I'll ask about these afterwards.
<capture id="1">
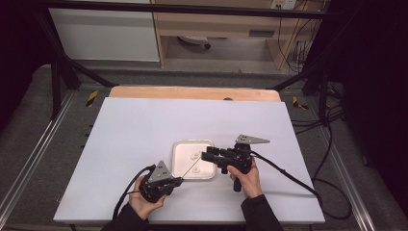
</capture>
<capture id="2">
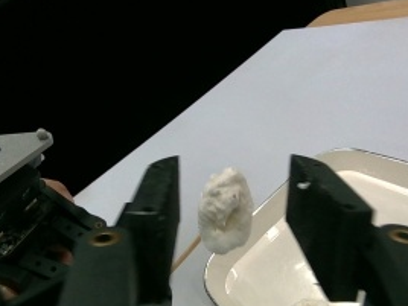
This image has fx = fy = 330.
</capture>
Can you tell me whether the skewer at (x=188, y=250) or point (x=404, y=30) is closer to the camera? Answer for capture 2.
The skewer at (x=188, y=250)
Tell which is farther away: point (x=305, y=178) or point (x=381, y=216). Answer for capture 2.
Point (x=381, y=216)
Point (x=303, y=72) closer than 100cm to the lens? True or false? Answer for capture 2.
True
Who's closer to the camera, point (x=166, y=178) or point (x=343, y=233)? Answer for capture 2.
Point (x=343, y=233)
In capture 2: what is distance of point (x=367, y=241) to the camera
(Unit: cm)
7.0cm
